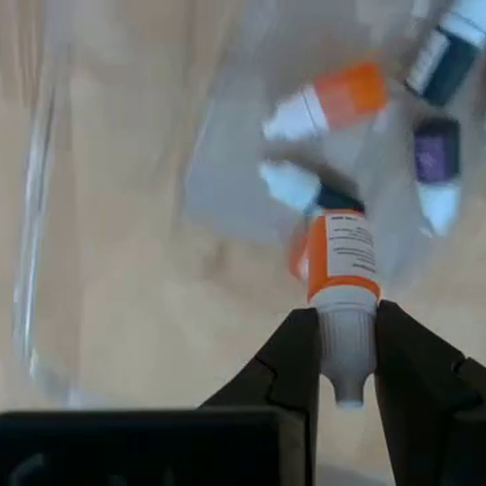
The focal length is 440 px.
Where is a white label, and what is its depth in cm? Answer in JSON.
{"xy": [348, 228], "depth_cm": 11.4}
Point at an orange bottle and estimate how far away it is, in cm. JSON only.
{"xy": [346, 95], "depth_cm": 15.9}
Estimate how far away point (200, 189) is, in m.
0.187
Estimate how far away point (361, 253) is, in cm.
10.9
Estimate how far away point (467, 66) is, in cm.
14.6
